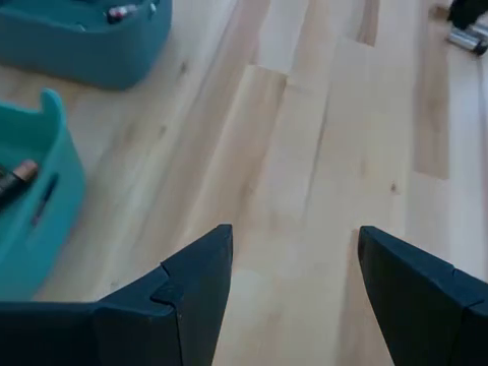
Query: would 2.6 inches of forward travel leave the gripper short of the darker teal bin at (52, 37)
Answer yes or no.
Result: Yes
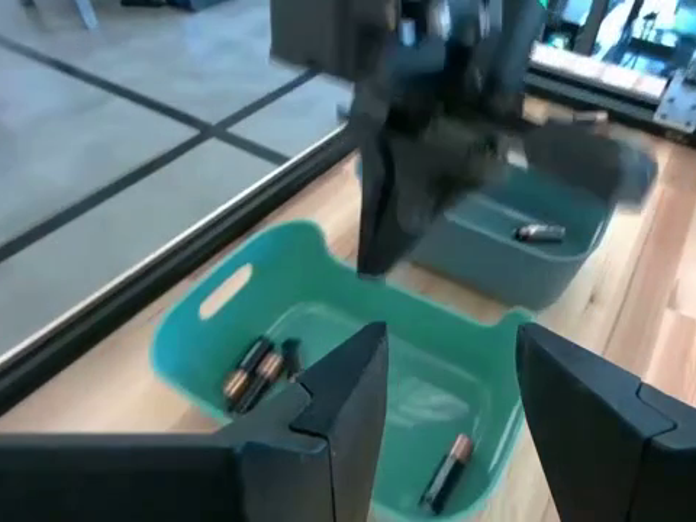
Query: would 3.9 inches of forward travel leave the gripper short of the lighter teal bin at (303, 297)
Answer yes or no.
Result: Yes
